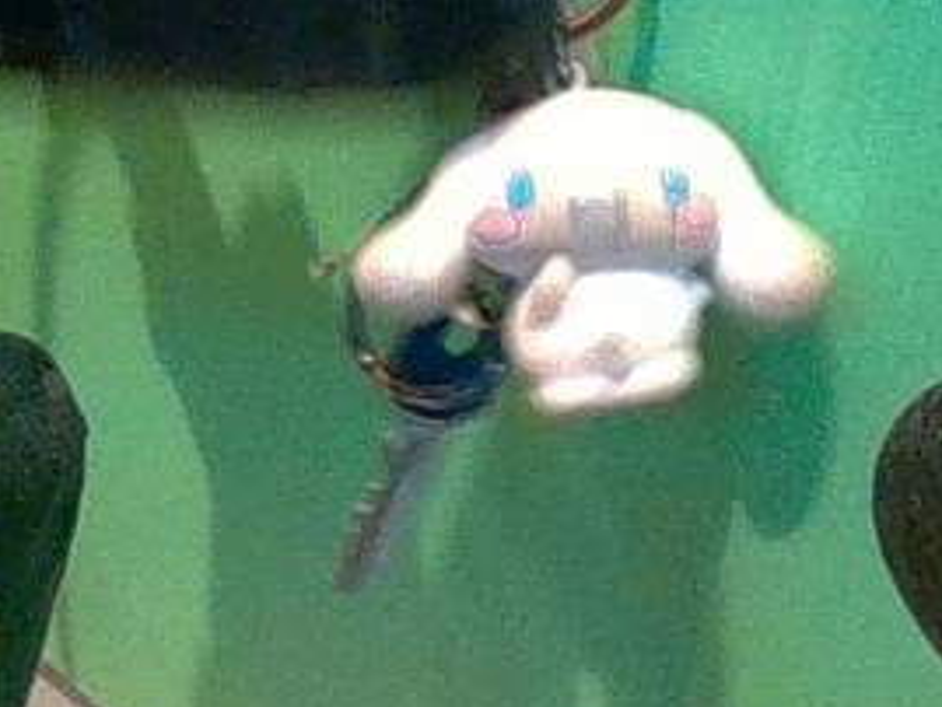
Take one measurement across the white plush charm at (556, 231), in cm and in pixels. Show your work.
Real span ≈ 3.5 cm
Opposite edges: (473, 138), (692, 384)
Apparent span = √((692 − 473)² + (384 − 138)²) = 329 px
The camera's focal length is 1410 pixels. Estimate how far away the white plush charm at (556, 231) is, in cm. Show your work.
Depth = focal length × real span ÷ apparent span = 1410 × 3.5 ÷ 329 = 15.0 cm
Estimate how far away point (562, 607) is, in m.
0.218
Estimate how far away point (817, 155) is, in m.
0.152
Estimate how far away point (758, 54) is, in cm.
15.0
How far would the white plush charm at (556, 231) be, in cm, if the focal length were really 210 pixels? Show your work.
Depth = focal length × real span ÷ apparent span = 210 × 3.5 ÷ 329 = 2.2 cm
